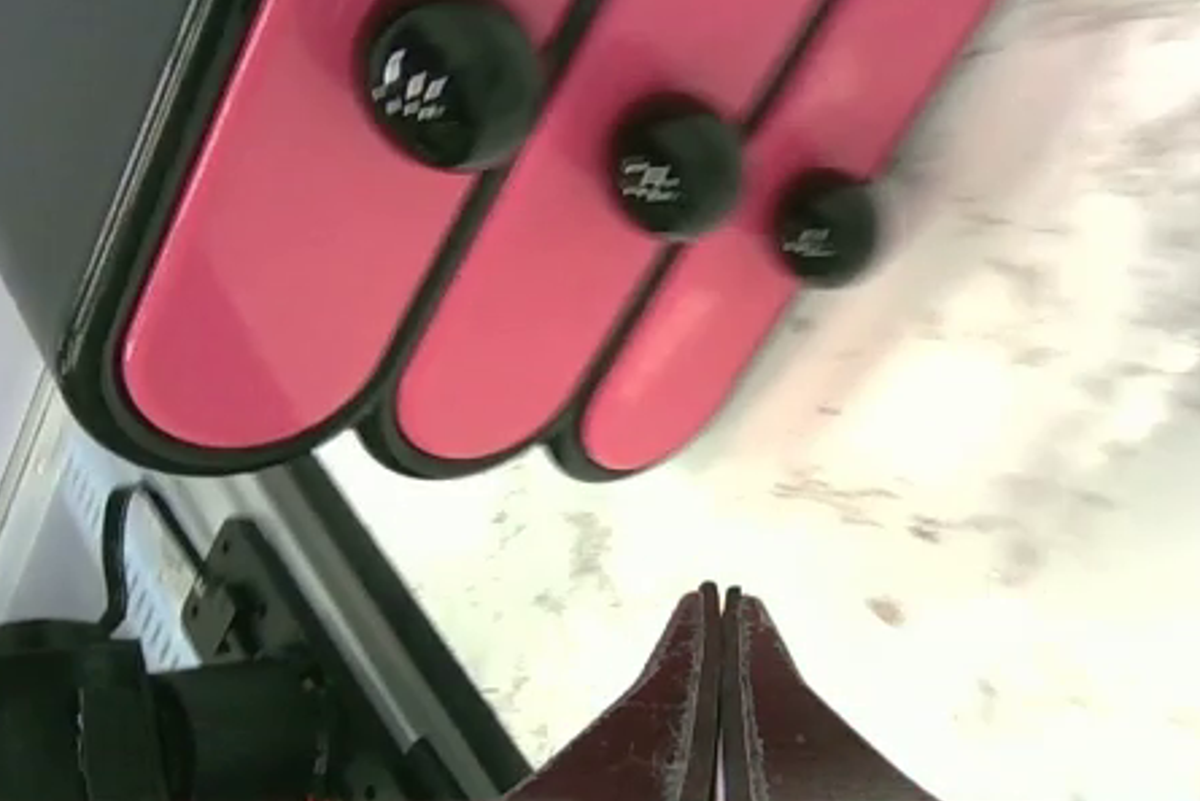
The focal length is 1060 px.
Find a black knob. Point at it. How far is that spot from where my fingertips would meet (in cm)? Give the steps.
Where the fingertips would meet: pixel (722, 619), depth ≈ 14.9 cm
Black knob: pixel (451, 63), depth ≈ 16.3 cm
Forward = object depth - fingertip depth = 16.3 - 14.9 = 1.4 cm
Right of the fingertips ≈ -4.2 cm
Down from the fingertips ≈ -8.4 cm
Distance = √(forward² + right² + down²) = √(1.4² + (-4.2)² + (-8.4)²) = 9.5 cm
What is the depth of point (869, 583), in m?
0.295
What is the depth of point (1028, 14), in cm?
27.2
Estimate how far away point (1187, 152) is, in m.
0.248
